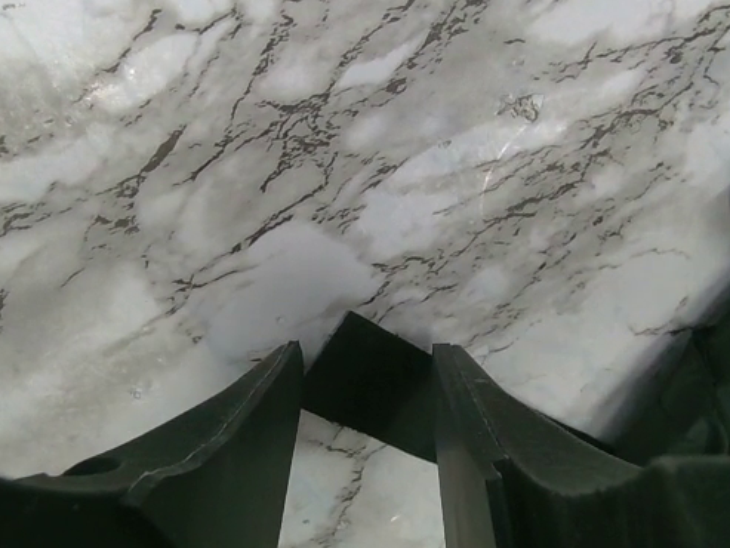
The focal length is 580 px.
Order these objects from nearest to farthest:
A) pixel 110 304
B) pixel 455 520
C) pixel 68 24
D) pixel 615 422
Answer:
pixel 455 520
pixel 68 24
pixel 110 304
pixel 615 422

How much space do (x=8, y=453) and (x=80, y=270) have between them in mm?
54

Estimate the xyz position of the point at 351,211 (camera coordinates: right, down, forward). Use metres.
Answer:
(-0.003, -0.015, 0.142)

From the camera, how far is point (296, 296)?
148 mm

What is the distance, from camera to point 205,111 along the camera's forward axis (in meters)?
0.129

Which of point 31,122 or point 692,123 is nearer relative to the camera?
point 31,122

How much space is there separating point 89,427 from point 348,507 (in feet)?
0.251

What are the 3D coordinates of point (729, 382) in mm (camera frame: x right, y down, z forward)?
(98, 29, 149)

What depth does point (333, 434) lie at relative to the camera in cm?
16.4

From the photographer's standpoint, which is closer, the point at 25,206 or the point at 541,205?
the point at 25,206

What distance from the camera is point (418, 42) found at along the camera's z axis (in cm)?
13.1

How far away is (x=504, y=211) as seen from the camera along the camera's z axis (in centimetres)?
15.0

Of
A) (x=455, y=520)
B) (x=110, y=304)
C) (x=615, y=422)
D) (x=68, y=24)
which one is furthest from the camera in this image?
(x=615, y=422)

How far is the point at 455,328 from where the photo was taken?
15.9 centimetres

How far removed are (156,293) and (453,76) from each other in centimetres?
8.7

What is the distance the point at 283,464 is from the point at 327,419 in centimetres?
4.5

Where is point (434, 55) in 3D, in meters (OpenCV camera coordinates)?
(0.016, -0.050, 0.133)

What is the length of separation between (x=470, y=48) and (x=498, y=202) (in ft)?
0.125

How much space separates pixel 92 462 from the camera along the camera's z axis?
0.251 ft

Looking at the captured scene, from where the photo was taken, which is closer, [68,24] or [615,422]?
[68,24]

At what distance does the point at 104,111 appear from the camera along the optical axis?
12.5cm

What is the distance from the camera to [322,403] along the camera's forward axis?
0.159 meters
